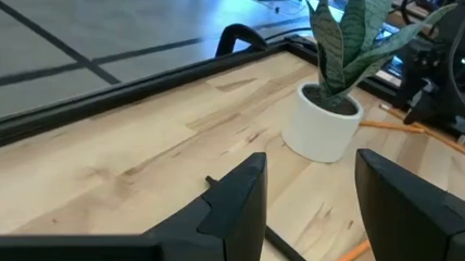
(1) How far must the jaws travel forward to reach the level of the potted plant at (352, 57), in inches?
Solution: 13.7 in
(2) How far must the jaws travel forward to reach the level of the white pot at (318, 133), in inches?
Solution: 12.8 in
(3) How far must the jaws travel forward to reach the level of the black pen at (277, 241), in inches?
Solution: 6.8 in
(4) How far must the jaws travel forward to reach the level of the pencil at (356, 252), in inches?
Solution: 7.4 in
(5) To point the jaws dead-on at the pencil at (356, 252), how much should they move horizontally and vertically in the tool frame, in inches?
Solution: right: 2.8 in, down: 8.2 in
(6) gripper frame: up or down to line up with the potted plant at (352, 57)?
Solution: down
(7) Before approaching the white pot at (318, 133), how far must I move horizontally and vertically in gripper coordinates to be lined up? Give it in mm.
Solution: right: 43 mm, down: 137 mm
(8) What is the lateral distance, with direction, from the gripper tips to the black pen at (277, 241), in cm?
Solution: left: 1.1 cm
